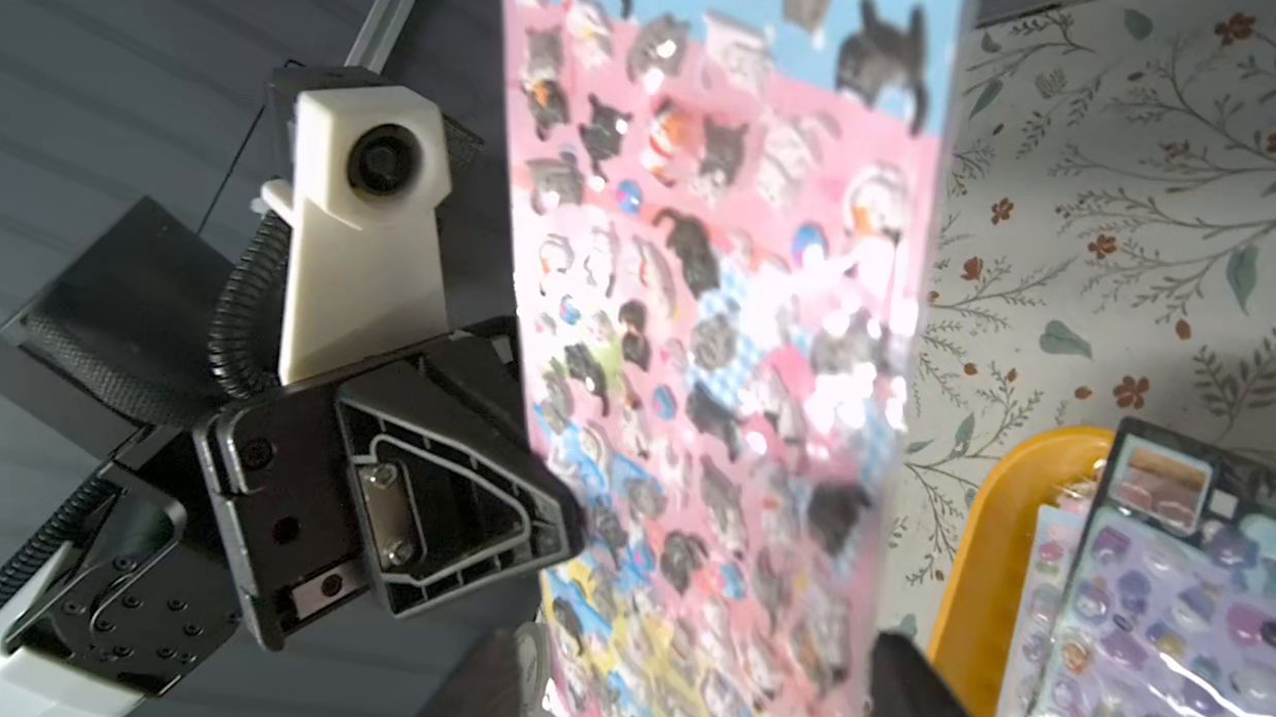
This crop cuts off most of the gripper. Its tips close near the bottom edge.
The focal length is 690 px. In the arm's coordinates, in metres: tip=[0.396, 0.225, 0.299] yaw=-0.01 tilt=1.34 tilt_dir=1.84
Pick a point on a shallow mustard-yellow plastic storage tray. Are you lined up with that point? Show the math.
Shallow mustard-yellow plastic storage tray: at (1054, 460)
Spot straight below the gripper: (820, 705)
Error right in the picture ≈ -0.028 m (as if seen from straight overhead; perspective puts the point's pixel right of the landing spot)
Error up in the picture ≈ 0.126 m
Picture right, in the arm's axes = (cos(yaw), sin(yaw)) = (cos(-0.01), sin(-0.01)) = (1.000, -0.010)
Picture up, in the arm's axes = (-sin(yaw), cos(yaw)) = (0.010, 1.000)
Move = error right × picture right + error up × picture up = -0.028 × (1.000, -0.010) + 0.126 × (0.010, 1.000) = (-0.027, 0.126) m
Target = tip + move = (0.396, 0.225) + (-0.027, 0.126) = (0.369, 0.351) m
Length of the move = √((-0.027)² + 0.126²) = 0.129 m
Lined up (within 0.02 m)? 0.129 ≥ 0.02, so no
